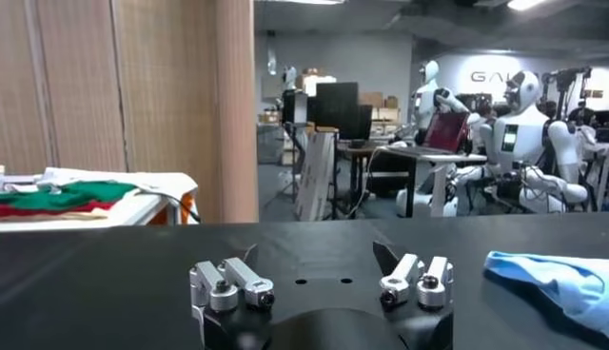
How far does point (503,134) lie from the point of view of this shot?
a. 1.9 meters
b. 3.1 meters
c. 1.2 meters
a.
How far does point (449,197) lie from the point of view of this shot?
a. 2.1 meters
b. 3.7 meters
a.
How far does point (305,130) lie from the point of view of this shot?
a. 1.7 meters
b. 3.3 meters
b.
How far does point (269,276) lie from the point of view of this shot?
a. 0.2 meters
b. 0.4 meters
c. 0.8 meters
d. 1.4 meters
b.
How far does point (305,66) lie from the point of view of this shot?
a. 12.2 meters
b. 7.3 meters
b.
